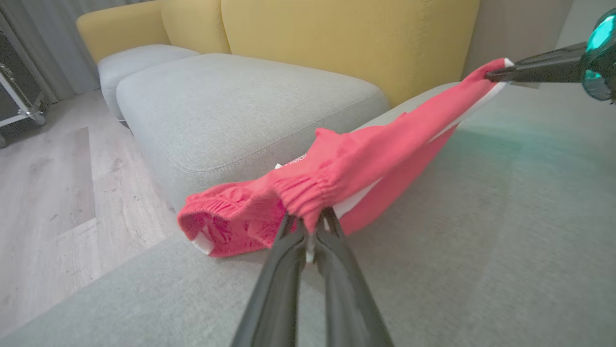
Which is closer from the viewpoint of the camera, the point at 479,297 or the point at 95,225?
the point at 479,297

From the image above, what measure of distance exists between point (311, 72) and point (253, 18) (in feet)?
1.811

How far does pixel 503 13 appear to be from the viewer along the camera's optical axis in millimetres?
648

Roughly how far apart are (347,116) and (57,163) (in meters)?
1.565

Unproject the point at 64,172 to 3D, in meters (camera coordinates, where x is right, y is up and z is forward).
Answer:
(-1.197, 0.008, 1.122)

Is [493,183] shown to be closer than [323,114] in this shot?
Yes

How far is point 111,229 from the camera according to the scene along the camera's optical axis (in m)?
0.770

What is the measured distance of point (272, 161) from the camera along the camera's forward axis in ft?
1.449

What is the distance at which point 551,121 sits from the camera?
1.058 ft

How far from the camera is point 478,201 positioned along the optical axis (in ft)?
0.688

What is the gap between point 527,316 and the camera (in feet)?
0.434

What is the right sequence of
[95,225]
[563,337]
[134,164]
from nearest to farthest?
[563,337] → [95,225] → [134,164]

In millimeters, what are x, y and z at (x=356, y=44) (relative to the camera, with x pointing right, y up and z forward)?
(138, 369, 690)

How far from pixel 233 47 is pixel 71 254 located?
115.9 centimetres

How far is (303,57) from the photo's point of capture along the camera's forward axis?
0.884m

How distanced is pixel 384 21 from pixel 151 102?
666mm

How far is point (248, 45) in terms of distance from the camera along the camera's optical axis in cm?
116.5
